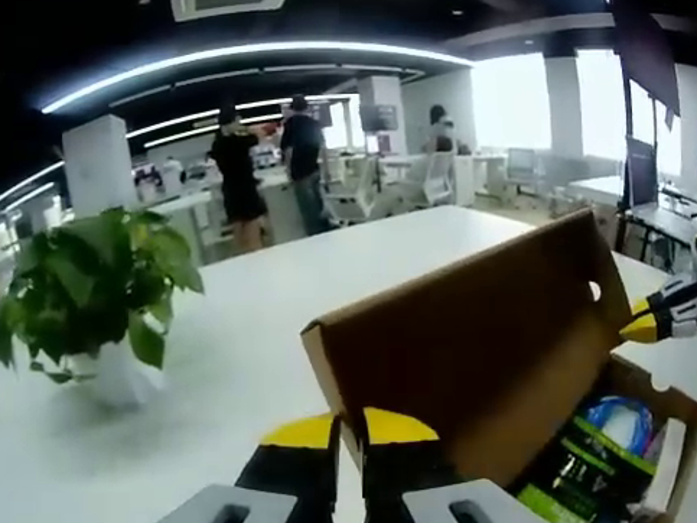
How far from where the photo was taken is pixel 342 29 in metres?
3.56

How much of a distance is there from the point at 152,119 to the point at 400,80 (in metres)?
5.36

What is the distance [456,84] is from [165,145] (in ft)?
19.75

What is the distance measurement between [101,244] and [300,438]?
31.5 cm

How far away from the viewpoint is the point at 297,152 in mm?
2741

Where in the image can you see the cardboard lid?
(469, 344)

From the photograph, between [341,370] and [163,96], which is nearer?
[341,370]

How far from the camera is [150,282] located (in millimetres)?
355

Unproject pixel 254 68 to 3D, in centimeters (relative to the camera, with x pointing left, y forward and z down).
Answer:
(159.0, 427.7, -330.1)

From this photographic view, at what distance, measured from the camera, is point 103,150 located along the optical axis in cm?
358.0

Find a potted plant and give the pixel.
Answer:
(94, 295)

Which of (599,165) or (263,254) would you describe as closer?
(263,254)

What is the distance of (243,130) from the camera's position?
2.35m

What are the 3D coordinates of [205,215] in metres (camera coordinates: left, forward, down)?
(1.569, 3.076, -0.513)

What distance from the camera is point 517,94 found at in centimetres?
408.2

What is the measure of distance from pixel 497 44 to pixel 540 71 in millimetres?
843

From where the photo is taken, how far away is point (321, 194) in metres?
2.95

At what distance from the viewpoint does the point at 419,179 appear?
3075 mm

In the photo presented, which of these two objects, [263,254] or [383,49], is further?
[383,49]
